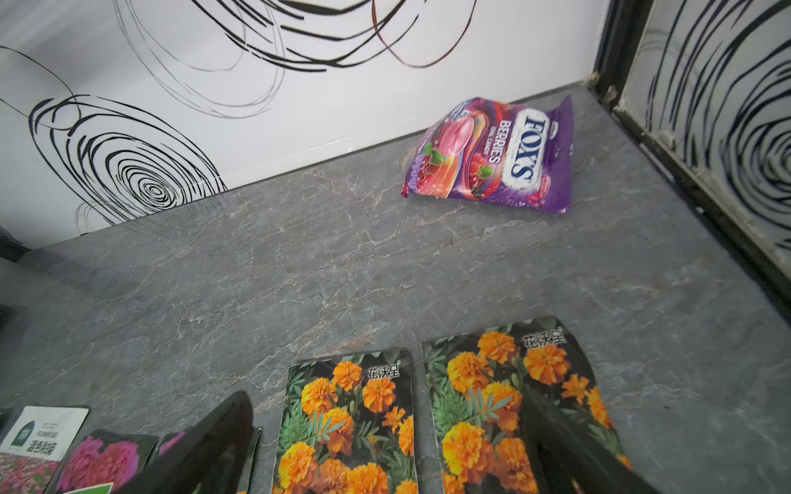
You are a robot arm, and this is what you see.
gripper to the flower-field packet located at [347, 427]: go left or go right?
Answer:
Left.
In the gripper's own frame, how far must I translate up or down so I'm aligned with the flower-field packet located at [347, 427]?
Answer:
Down: 4.8 inches.
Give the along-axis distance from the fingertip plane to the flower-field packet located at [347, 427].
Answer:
2.7 inches.
